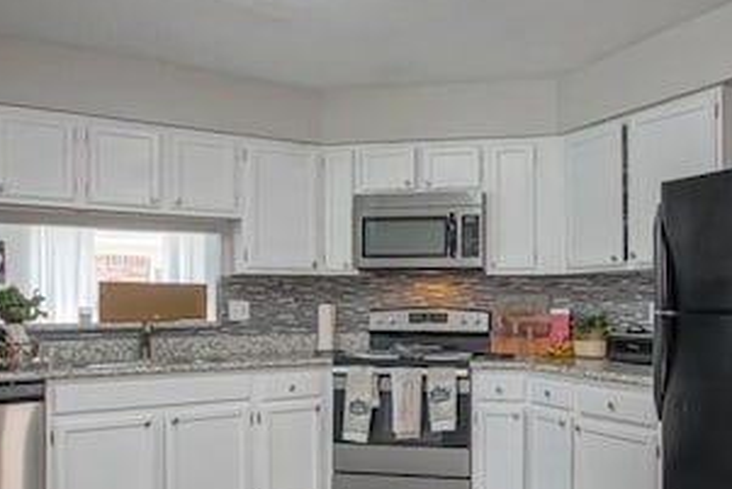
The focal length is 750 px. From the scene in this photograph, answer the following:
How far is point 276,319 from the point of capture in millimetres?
4708

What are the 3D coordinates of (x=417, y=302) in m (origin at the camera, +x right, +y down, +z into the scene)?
(0.34, 0.36, 4.63)

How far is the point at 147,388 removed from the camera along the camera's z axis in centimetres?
384

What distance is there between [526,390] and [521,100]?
1674 mm

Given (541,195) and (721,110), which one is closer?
(721,110)

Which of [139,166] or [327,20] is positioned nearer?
[327,20]

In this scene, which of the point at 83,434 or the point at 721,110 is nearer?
the point at 721,110

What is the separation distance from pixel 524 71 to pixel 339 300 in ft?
5.89

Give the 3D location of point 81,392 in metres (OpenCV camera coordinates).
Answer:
(-1.27, 0.69, 3.73)

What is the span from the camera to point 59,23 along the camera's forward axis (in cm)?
378

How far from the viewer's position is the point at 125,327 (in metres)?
4.42

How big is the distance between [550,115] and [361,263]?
4.60 ft

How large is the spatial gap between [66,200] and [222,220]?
0.83 m

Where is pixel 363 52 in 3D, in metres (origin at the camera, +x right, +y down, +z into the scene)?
(0.01, -0.98, 3.94)

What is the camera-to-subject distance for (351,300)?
4.76m

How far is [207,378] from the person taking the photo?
12.9 ft

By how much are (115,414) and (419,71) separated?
2342 mm

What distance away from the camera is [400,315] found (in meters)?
4.59

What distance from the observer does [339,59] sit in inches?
161

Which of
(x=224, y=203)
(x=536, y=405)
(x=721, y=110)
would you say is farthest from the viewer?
(x=224, y=203)

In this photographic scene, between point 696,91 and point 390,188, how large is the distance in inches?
74.1

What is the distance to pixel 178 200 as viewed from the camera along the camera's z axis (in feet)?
14.1

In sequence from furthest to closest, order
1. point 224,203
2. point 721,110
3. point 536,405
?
1. point 224,203
2. point 536,405
3. point 721,110
